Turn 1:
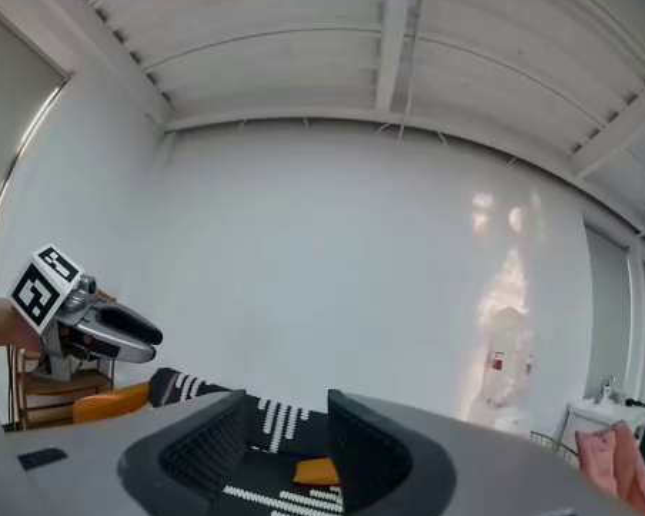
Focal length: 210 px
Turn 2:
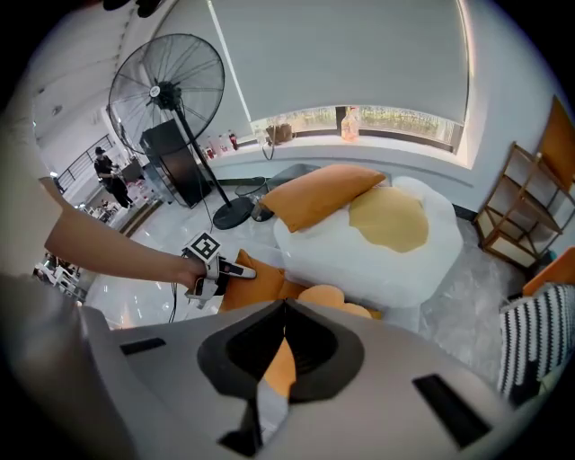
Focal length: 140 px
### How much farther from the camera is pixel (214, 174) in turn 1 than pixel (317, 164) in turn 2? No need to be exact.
0.6 m

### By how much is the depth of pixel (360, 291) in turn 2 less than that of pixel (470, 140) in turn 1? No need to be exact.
1.2 m

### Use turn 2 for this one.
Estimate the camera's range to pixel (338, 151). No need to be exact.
0.8 m

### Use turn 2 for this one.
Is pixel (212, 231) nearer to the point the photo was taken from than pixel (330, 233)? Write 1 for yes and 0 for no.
0

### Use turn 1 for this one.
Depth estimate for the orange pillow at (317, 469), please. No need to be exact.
0.7 m

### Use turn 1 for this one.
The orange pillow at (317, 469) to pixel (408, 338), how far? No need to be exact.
0.9 m

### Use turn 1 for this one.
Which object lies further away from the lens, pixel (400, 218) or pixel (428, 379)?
pixel (400, 218)

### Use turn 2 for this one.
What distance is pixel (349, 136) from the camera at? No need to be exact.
0.7 m

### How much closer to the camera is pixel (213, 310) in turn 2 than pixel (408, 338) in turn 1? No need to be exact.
0.6 m

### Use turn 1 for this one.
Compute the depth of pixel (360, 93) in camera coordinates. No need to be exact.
1.5 m

